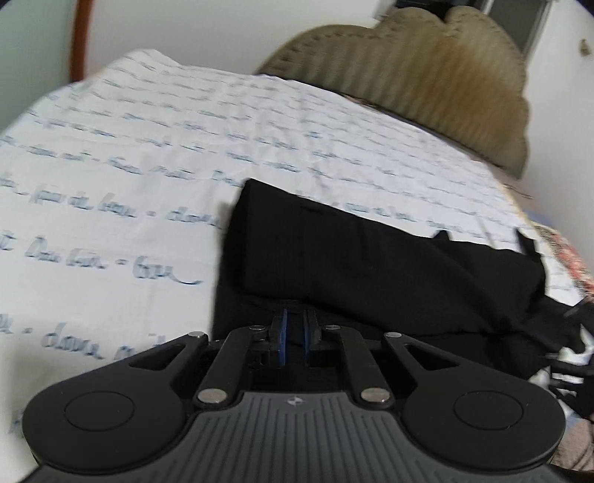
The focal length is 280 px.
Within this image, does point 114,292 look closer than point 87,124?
Yes

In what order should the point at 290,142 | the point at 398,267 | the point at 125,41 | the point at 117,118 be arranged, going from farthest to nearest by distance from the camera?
the point at 125,41 → the point at 290,142 → the point at 117,118 → the point at 398,267

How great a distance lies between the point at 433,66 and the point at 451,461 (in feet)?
4.705

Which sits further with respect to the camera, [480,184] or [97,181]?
[480,184]

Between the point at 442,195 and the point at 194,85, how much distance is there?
0.559 meters

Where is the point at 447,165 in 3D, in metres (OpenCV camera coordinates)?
(0.425, -0.228, 0.670)

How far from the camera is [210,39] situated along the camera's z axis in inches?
31.24

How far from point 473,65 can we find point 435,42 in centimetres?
29.5

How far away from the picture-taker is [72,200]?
19.6 cm

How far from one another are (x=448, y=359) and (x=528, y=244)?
0.676 metres

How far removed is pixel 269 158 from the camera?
365mm

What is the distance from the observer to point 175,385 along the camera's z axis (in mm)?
65

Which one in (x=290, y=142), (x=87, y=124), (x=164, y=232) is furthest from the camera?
(x=290, y=142)

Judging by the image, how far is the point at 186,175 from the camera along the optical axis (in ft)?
0.906

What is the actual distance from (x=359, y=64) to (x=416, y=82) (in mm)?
314

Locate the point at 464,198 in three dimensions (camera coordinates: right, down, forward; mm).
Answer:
(391, -112, 548)

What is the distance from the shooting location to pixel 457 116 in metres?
1.206

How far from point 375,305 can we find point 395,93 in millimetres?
1213

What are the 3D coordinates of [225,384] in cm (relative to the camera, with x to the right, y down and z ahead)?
(-1.8, 3.5, 6.4)

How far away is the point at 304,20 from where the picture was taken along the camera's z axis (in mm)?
810

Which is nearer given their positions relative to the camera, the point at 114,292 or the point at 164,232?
the point at 114,292

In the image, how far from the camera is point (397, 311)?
21.3 cm

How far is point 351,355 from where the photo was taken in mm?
79
